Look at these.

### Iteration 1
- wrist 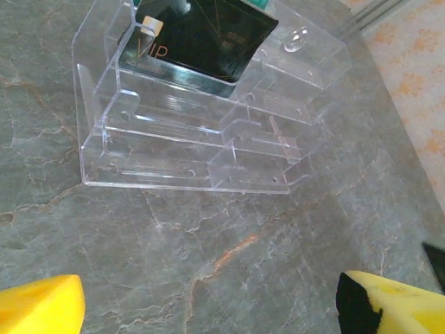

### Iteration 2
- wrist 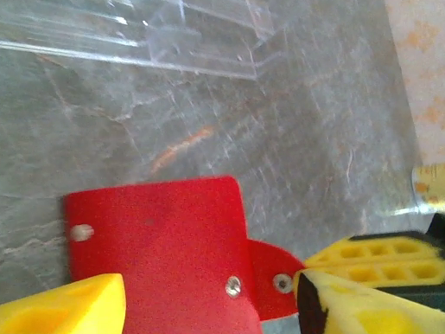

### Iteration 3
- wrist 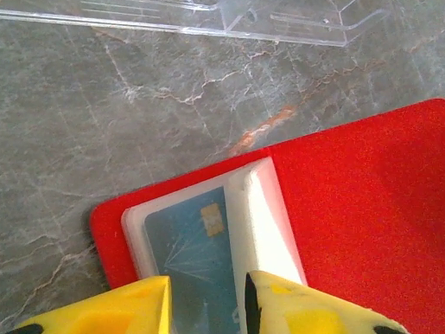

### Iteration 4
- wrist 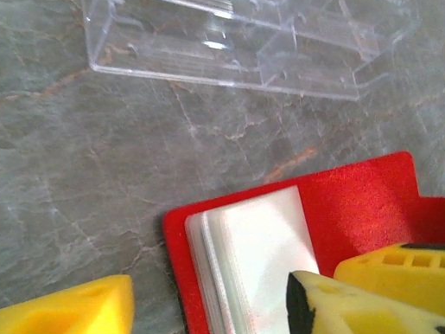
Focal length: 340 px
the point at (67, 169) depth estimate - 5.1 in.
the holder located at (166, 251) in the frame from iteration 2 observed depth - 5.8 in.
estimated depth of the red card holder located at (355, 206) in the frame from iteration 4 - 8.2 in.
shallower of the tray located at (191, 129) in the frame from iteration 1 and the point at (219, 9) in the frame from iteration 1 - The point at (219, 9) in the frame from iteration 1.
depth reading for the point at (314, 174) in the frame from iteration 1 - 14.7 in.
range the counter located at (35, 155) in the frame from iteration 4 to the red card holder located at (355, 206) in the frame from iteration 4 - 6.9 in.
